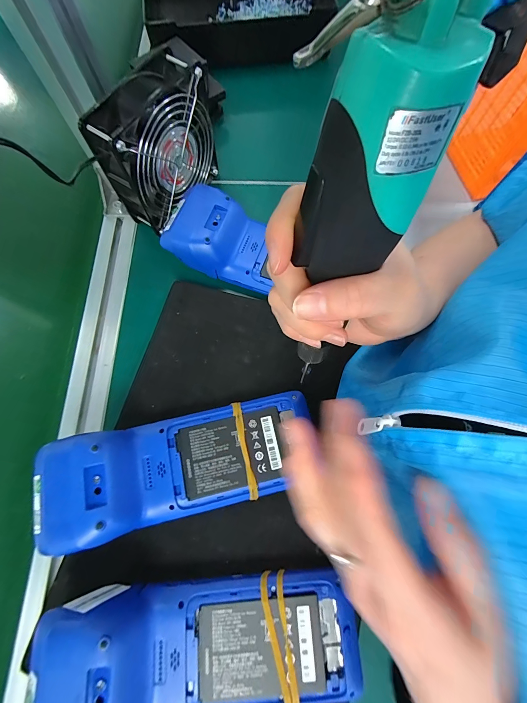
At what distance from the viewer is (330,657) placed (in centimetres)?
22.3

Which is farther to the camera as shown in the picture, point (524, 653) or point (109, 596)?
point (109, 596)

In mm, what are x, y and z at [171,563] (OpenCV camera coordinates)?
(-77, 177, 245)

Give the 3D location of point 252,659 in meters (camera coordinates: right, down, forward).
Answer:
(-0.008, 0.224, 0.214)

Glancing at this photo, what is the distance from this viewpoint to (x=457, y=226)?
10.80 inches

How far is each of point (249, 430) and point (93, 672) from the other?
182 mm

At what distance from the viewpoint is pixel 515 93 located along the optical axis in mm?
1016

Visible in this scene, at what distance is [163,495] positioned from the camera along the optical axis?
24.2cm

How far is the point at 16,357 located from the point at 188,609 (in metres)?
0.78

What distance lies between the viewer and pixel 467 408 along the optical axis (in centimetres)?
14.3

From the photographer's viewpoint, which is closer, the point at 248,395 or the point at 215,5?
the point at 248,395

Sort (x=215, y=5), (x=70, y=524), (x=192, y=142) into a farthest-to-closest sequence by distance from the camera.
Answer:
(x=215, y=5)
(x=192, y=142)
(x=70, y=524)

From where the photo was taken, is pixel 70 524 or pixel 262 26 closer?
pixel 70 524

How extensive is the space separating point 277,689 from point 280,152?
1.968ft

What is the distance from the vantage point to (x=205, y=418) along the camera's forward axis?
266mm

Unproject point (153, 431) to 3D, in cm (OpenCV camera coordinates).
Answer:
(-9.7, 7.1, 25.8)

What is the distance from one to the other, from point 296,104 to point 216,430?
0.48m

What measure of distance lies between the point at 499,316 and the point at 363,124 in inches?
5.70

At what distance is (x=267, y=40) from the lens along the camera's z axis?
0.40 metres

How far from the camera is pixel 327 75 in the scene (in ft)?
1.43

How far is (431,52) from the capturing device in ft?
0.25

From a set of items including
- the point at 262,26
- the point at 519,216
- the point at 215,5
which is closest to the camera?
the point at 519,216

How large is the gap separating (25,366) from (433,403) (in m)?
0.90
